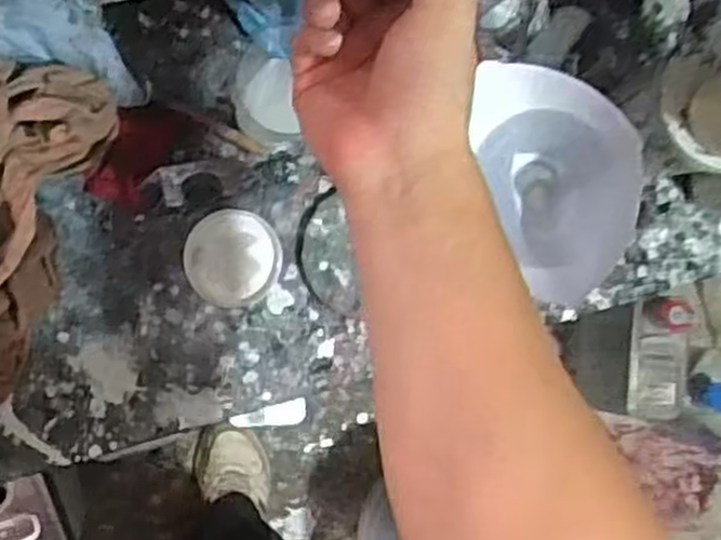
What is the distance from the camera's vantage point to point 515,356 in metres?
0.369

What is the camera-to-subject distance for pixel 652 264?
0.682 metres

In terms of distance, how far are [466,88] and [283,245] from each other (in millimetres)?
255

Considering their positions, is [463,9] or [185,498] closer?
[463,9]

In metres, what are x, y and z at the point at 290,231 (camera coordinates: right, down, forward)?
(-0.053, -0.028, 0.614)

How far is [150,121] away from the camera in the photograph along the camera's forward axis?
584 millimetres

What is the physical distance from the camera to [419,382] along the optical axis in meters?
0.367

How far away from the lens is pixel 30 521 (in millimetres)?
910

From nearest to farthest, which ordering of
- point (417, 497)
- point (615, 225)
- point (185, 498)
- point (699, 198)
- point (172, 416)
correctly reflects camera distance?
point (417, 497) < point (615, 225) < point (172, 416) < point (699, 198) < point (185, 498)

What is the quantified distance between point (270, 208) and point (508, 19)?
0.245 m

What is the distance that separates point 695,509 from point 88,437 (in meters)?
1.096

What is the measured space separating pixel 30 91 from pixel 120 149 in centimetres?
7.7

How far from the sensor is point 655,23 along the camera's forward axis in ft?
2.253

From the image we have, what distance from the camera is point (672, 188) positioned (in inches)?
26.80

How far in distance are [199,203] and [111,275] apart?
3.27 inches

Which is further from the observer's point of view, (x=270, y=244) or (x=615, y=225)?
(x=270, y=244)

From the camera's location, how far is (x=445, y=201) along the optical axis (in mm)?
384

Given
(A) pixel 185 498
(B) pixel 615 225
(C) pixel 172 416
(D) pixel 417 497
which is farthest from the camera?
(A) pixel 185 498

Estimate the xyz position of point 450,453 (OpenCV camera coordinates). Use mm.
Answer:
(35, 75, 354)

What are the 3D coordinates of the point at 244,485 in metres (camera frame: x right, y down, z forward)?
(-0.166, 0.310, 1.178)

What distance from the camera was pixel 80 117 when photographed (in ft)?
1.694

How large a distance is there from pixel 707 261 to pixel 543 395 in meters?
0.374
